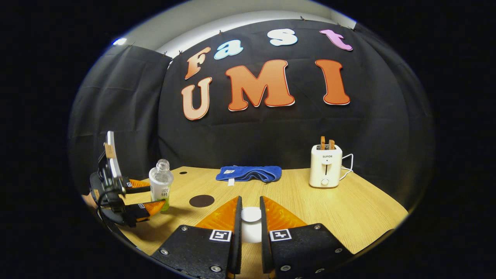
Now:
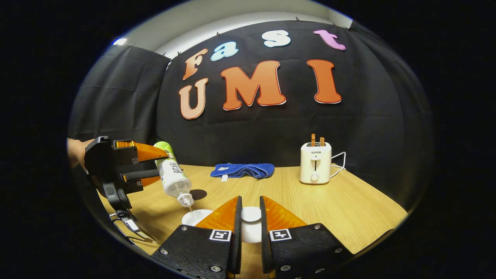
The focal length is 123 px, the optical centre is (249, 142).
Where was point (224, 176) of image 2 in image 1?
[231, 179]
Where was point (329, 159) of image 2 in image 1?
[340, 163]
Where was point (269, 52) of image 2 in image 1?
[276, 51]
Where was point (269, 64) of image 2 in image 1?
[276, 63]
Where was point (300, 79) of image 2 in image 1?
[309, 79]
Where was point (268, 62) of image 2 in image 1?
[275, 61]
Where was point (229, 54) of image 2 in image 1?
[233, 52]
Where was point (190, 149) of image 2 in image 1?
[193, 151]
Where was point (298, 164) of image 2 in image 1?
[306, 167]
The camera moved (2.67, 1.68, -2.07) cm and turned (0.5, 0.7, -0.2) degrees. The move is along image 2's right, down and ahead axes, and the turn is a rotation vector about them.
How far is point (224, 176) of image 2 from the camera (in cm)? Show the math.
Match in image 1: (231, 179)
Lens distortion: too large to triangulate
Estimated depth ≈ 58.1 cm
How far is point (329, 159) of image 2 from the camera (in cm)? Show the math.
Match in image 1: (340, 163)
Lens distortion: too large to triangulate
Estimated depth ≈ 34.5 cm
